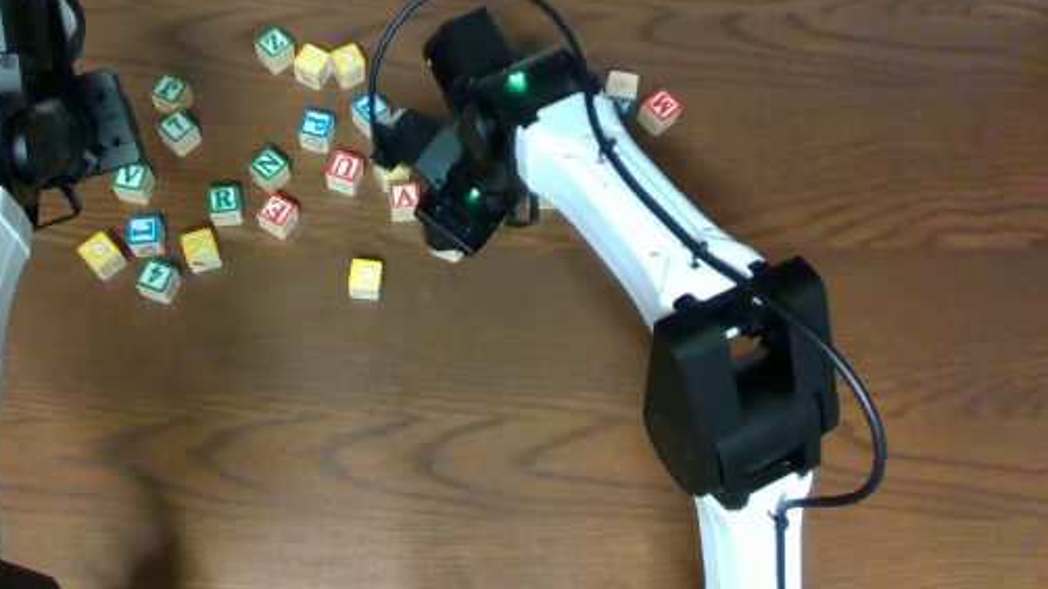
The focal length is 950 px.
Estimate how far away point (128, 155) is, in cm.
65.6
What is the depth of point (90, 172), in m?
0.658
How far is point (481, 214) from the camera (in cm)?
78.8
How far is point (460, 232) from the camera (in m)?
0.794
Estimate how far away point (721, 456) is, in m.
0.530
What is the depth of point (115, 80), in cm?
64.5
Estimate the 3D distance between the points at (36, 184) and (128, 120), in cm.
14.7
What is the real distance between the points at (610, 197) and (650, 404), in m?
0.125
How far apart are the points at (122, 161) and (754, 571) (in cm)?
49.6
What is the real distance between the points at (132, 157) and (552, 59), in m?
0.295
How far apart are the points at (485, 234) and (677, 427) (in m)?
0.301
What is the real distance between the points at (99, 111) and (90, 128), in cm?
1.8
